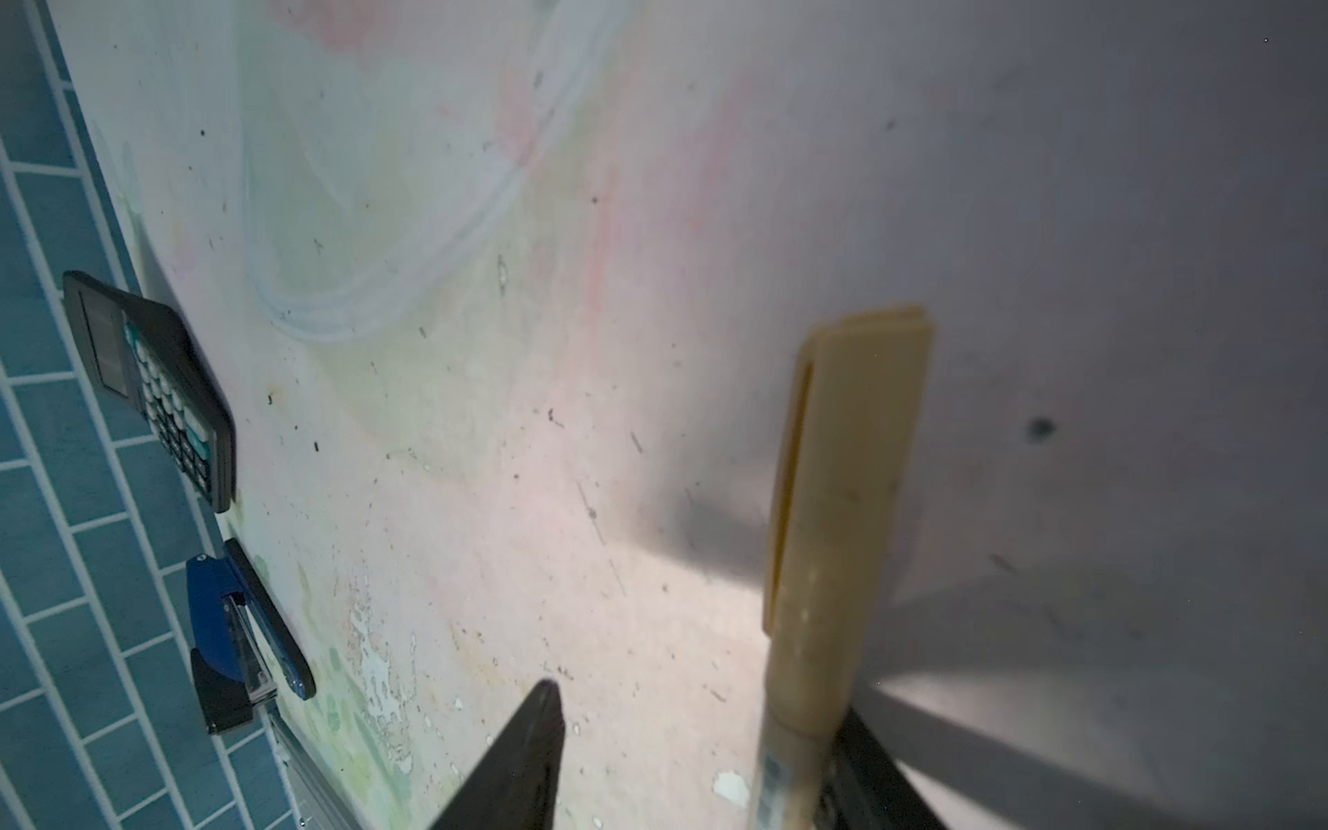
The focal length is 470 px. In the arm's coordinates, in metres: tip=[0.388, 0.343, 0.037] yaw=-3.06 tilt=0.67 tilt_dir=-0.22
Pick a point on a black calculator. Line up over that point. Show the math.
Black calculator: pixel (131, 335)
Going straight down, the gripper lands at: (718, 648)
Error right in the picture ≈ -0.443 m
Error up in the picture ≈ 0.046 m
Picture right, in the arm's axes = (cos(yaw), sin(yaw)) = (cos(-3.06), sin(-3.06)) = (-0.997, -0.082)
Picture up, in the arm's axes = (-sin(yaw), cos(yaw)) = (0.082, -0.997)
Move = error right * picture right + error up * picture up = -0.443 * (-0.997, -0.082) + 0.046 * (0.082, -0.997) = (0.445, -0.010) m
New position = tip + move = (0.388, 0.343) + (0.445, -0.010) = (0.833, 0.333) m
Length of the move = sqrt(0.445^2 + (-0.010)^2) = 0.445 m
Lined up before the move (within 0.02 m)? 0.445 >= 0.02, so no
